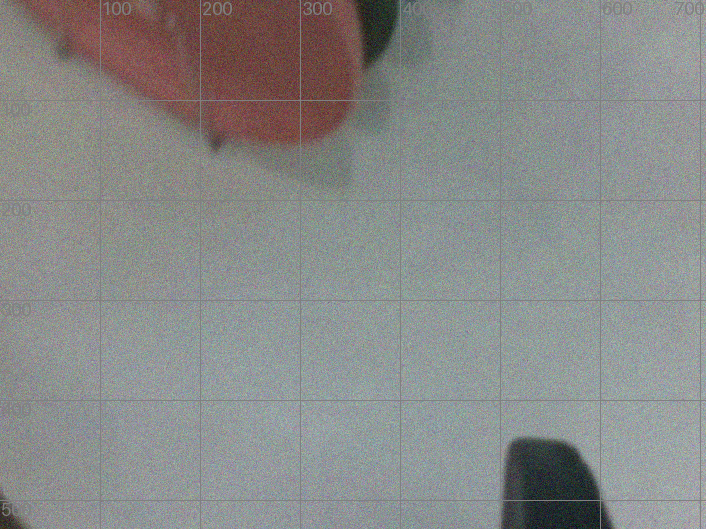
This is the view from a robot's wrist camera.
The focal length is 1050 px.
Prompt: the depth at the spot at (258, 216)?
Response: 47.9 centimetres

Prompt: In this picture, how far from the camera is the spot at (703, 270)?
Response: 49.4 centimetres

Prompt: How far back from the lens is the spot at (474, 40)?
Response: 51.3 centimetres

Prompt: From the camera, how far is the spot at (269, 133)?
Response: 46.6 centimetres

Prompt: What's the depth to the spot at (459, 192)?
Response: 49.2 centimetres

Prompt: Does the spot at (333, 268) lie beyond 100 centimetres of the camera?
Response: no

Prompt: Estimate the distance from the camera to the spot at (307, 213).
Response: 48.2 centimetres

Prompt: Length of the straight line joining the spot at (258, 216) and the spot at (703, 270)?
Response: 20.5 centimetres

